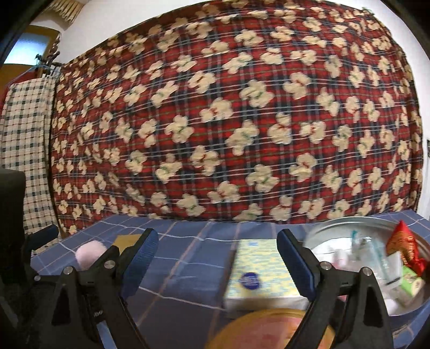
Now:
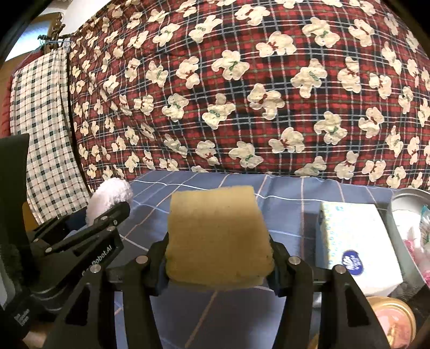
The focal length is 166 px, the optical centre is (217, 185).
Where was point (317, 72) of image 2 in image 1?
[249, 131]
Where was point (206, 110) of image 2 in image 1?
[159, 167]
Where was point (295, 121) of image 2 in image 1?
[230, 176]
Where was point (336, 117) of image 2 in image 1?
[267, 169]
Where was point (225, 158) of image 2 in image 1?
[174, 208]
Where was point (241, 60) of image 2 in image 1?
[188, 125]
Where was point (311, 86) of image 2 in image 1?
[244, 144]
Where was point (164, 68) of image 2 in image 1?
[130, 126]
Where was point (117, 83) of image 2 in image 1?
[92, 131]
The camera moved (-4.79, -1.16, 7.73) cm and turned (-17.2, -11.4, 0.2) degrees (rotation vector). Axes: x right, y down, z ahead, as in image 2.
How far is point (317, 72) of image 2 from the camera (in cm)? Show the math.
Match in image 1: (249, 131)
Lens distortion: too large to triangulate
Depth ~ 21.3 cm
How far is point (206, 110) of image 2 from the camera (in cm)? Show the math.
Match in image 1: (159, 167)
Lens distortion: too large to triangulate
Depth ~ 33.8 cm
